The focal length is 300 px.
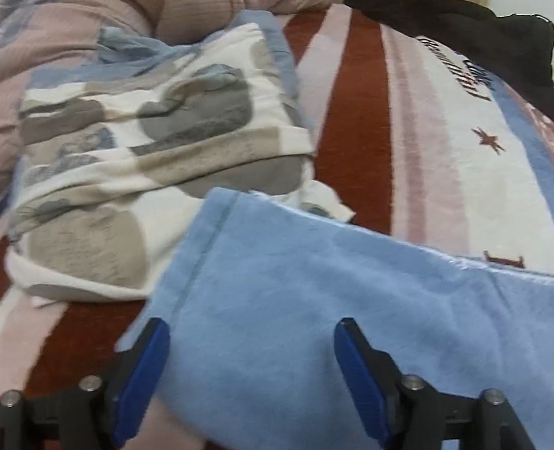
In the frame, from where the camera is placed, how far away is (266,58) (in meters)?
0.25

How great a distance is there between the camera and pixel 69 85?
24.7 cm

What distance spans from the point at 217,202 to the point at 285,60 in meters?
0.19

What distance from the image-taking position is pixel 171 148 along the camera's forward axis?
0.759 ft

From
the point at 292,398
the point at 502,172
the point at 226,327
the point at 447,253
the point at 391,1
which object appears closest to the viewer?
the point at 292,398

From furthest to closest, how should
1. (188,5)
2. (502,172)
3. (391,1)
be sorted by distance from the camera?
1. (391,1)
2. (188,5)
3. (502,172)

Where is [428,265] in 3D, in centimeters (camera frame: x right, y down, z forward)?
(10.0, 2.5, 17.9)

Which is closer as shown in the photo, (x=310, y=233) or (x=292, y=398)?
(x=292, y=398)

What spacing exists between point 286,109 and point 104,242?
0.580 feet

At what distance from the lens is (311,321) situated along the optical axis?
0.16m

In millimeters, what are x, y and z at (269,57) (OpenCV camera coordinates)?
(-4, -158, 254)

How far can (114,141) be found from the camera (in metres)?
0.23

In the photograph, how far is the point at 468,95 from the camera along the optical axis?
1.288ft

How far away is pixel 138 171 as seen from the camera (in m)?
0.22

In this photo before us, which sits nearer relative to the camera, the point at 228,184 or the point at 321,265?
the point at 321,265

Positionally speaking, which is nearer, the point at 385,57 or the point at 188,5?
the point at 188,5

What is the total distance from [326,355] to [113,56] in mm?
405

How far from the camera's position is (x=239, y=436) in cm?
12.8

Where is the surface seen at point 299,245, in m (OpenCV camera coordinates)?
(0.014, 0.013, 0.187)

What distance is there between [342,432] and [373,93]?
0.37 metres

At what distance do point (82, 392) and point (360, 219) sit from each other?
213mm

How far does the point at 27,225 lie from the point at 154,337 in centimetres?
18.7

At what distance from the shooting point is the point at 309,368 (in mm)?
144
